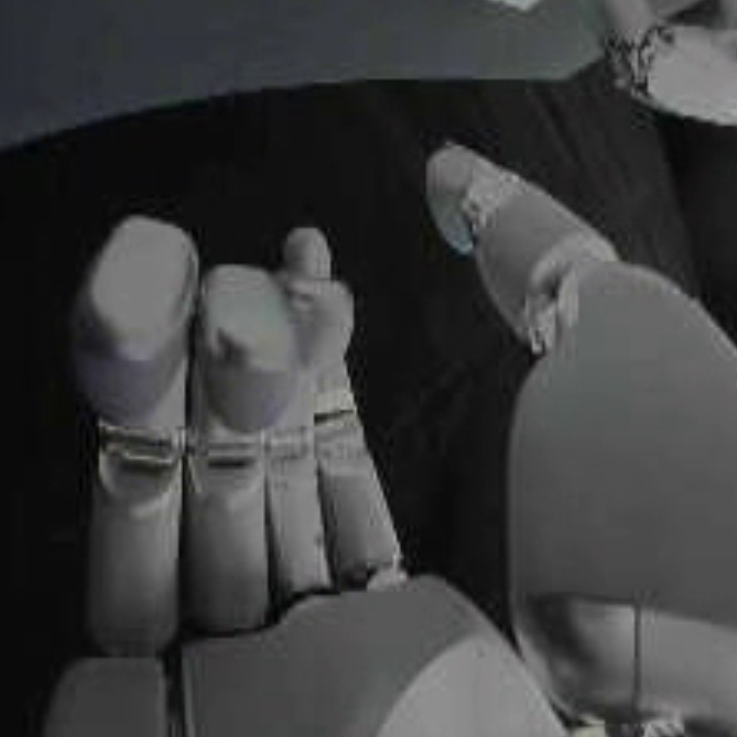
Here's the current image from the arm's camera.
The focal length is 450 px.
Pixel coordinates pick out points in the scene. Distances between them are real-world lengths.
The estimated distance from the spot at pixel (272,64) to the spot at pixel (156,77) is 93 millimetres.
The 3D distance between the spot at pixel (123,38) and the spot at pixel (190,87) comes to 79 millimetres.
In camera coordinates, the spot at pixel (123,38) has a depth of 197 millimetres.
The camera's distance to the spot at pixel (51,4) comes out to 148 millimetres.
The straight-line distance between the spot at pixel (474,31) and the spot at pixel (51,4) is 382 millimetres.
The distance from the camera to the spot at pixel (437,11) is 329 millimetres.
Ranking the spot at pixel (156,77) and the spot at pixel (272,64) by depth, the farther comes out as the spot at pixel (272,64).
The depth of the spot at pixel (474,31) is 393 millimetres.
